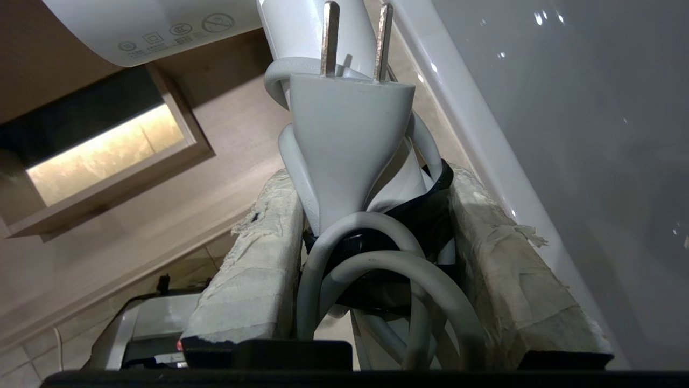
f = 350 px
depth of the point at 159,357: 78 cm.
